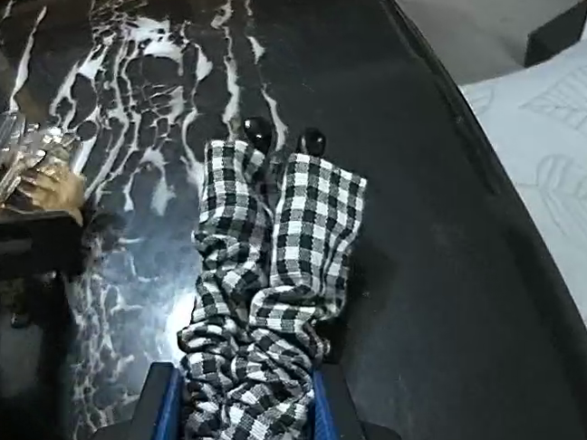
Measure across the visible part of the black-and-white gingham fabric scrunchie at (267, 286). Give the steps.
Actual span ≈ 3.1 cm
Edges: (190, 319), (325, 340)
Span in pixels = √((325 − 190)² + (340 − 319)²) = 137 px
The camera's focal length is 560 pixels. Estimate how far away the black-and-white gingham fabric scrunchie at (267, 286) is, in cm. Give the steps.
Depth = focal length × actual span / span in pixels = 560 × 3.1 / 137 = 12.7 cm
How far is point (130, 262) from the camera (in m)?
0.17
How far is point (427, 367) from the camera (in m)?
0.13
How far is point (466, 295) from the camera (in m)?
0.14
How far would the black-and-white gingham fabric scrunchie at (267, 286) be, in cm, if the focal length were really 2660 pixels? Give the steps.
Depth = focal length × actual span / span in pixels = 2660 × 3.1 / 137 = 60.2 cm
